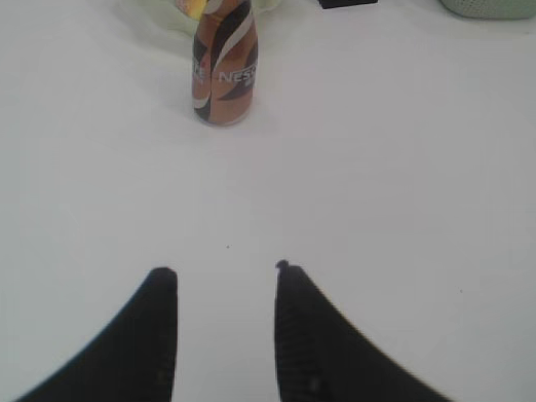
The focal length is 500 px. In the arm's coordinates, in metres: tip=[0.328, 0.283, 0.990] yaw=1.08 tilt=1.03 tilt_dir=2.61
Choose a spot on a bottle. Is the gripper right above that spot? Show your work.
Bottle: pixel (227, 37)
Going straight down, the gripper lands: below the picture
Gap right in the picture ≈ 0.013 m
Gap up in the picture ≈ 0.284 m
Picture right, in the arm's axes = (cos(yaw), sin(yaw)) = (cos(1.08), sin(1.08)) = (0.471, 0.882)
Picture up, in the arm's axes = (-sin(yaw), cos(yaw)) = (-0.882, 0.471)
Move = gap right × picture right + gap up × picture up = 0.013 × (0.471, 0.882) + 0.284 × (-0.882, 0.471) = (-0.244, 0.145) m
New position = tip + move = (0.328, 0.283) + (-0.244, 0.145) = (0.084, 0.428) m
Length of the move = √((-0.244)² + 0.145²) = 0.284 m
Lined up (within 0.02 m)? 0.284 ≥ 0.02, so no
